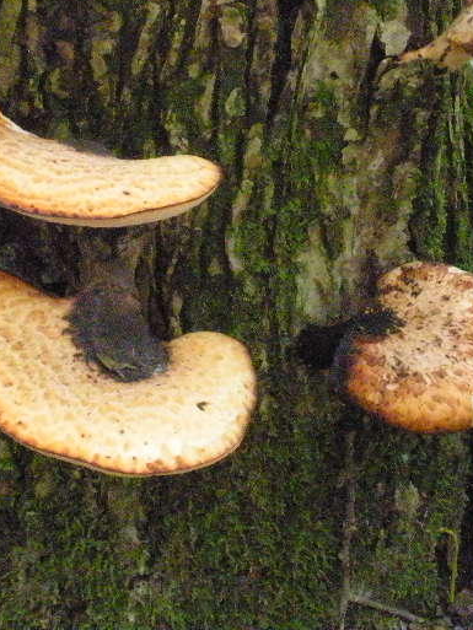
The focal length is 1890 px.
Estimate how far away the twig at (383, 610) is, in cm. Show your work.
Edge pixels: (354, 596), (420, 625)
True span ≈ 5.5 cm
Apparent span = √((420 − 354)² + (625 − 596)²) = 72 px
Distance from the camera = focal length × true span / apparent span = 1890 × 5.5 / 72 = 144.4 cm
